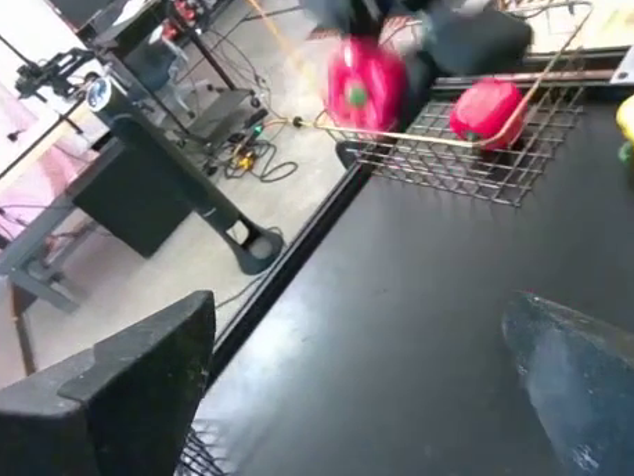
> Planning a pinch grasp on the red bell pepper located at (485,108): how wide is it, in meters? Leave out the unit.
0.083
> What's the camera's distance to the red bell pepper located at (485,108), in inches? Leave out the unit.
20.8
